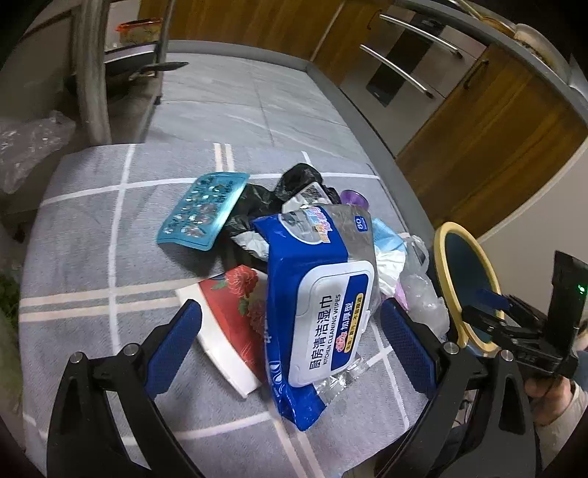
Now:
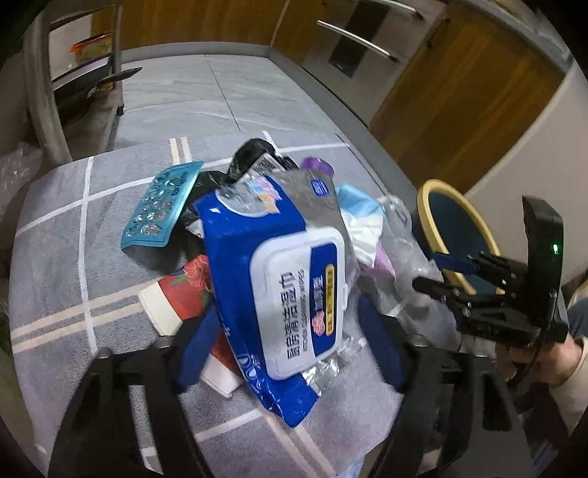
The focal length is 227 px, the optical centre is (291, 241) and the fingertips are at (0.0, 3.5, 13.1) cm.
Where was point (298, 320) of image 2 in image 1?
[326, 336]
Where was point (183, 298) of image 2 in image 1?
[221, 302]
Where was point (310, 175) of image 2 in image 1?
[354, 211]
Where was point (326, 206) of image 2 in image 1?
[365, 241]
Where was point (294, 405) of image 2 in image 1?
[305, 411]
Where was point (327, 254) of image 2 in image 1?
[360, 283]
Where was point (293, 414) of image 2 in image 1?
[303, 419]
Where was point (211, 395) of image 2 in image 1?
[226, 394]
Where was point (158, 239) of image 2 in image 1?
[201, 242]
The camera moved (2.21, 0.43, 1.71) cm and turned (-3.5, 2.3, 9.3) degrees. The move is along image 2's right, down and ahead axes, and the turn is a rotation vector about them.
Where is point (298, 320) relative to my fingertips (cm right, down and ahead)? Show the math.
Same point in image 1: (326, 336)
Lens distortion: too large to triangulate
Depth by eye: about 12.4 cm
Right of the camera: about 0.4 cm
Down from the camera: about 4.5 cm
Offset = (right, down, depth) - fingertips = (0.4, 4.5, 12.4) - (0.0, 3.5, 13.1) = (0.4, 1.0, -0.7) cm
Would closing now pinch that exact spot? yes
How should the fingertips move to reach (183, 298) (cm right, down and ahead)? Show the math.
Same point in image 1: (221, 302)
Lens distortion: too large to triangulate
Depth by eye: about 13.1 cm
Right of the camera: about -7.0 cm
Down from the camera: about 3.7 cm
Offset = (right, down, depth) - fingertips = (-7.0, 3.7, 13.1) - (0.0, 3.5, 13.1) = (-7.0, 0.2, 0.0) cm
Would closing now pinch that exact spot? no
